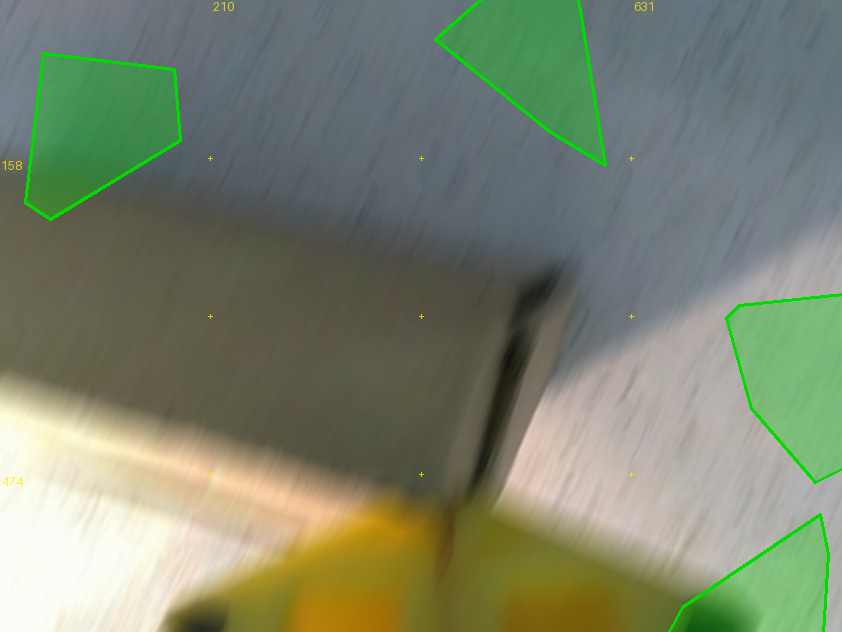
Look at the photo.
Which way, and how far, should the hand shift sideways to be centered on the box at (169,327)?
Left by 1.6 inches.
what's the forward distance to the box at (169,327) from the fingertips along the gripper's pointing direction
0.9 inches.
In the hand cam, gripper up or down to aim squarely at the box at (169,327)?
Up.
